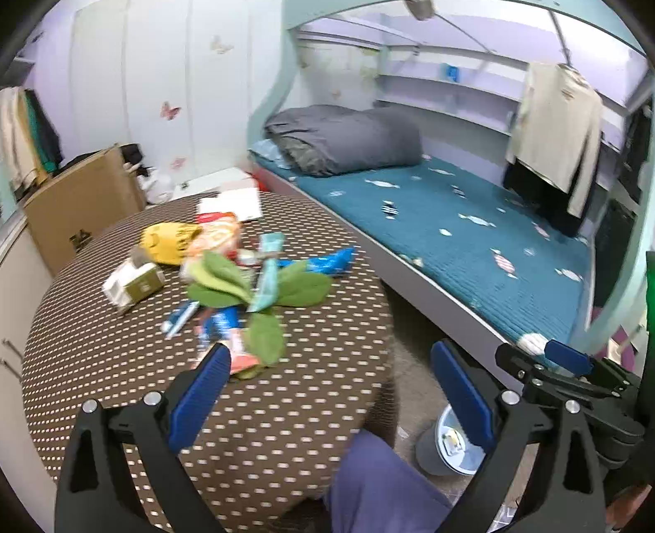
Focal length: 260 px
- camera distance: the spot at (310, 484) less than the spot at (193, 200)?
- yep
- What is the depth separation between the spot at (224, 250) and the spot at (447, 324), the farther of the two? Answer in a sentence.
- The depth of the spot at (447, 324) exceeds that of the spot at (224, 250) by 43 centimeters.
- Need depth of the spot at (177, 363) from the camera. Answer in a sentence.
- The distance between the lens and the spot at (177, 363) is 19 centimeters.
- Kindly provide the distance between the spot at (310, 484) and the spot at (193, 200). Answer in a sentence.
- The distance from the spot at (310, 484) to the spot at (193, 200) is 50 centimeters.
